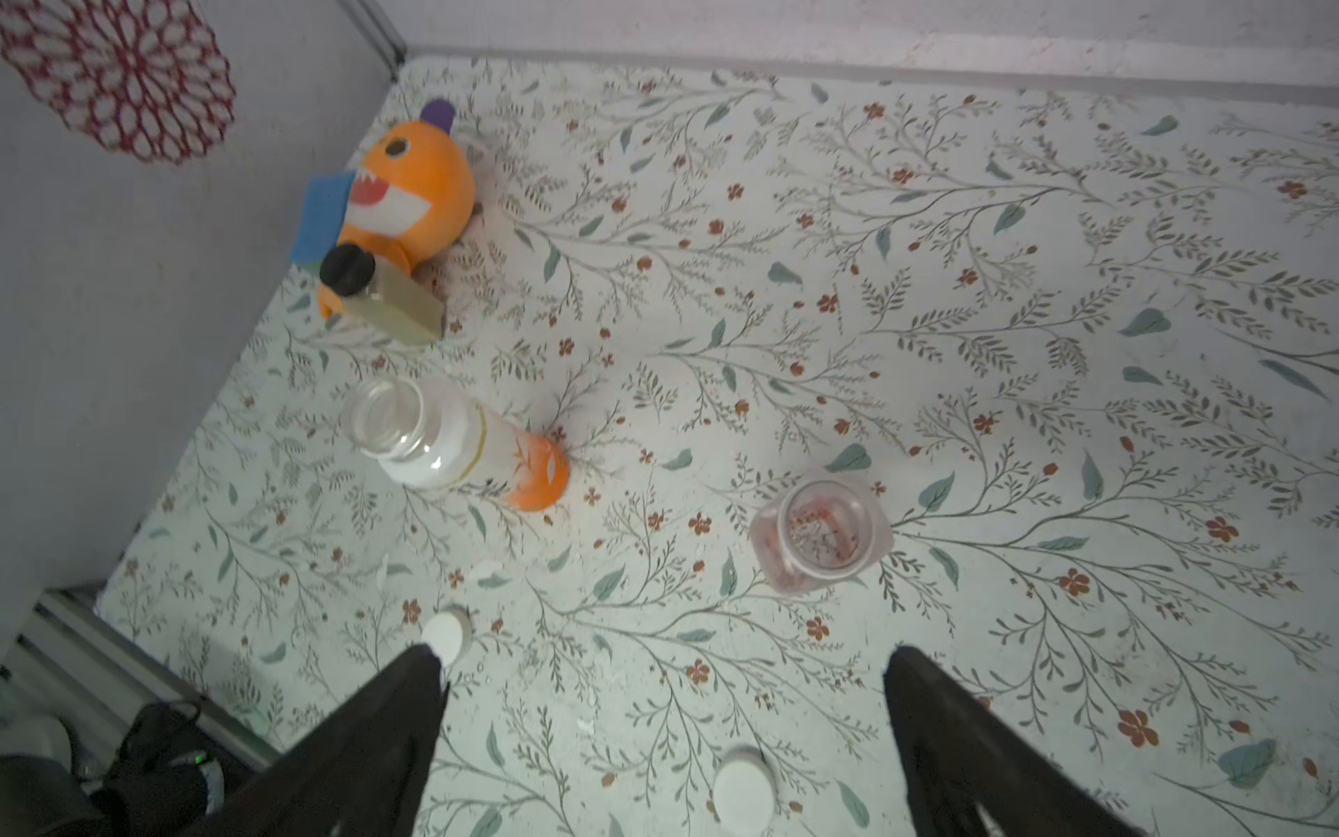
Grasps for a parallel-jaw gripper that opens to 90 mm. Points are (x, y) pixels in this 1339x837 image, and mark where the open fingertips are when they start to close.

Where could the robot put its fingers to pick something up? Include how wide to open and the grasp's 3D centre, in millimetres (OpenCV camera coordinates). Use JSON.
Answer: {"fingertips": [[773, 484], [879, 595]], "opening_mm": 67, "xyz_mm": [78, 58, 230]}

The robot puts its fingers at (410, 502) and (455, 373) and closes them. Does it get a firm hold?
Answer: Yes

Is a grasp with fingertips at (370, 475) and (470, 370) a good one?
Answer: Yes

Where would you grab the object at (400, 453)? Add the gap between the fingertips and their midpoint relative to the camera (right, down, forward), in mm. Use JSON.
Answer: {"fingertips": [[363, 474], [492, 391]], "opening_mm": 87, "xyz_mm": [-134, 12, 266]}

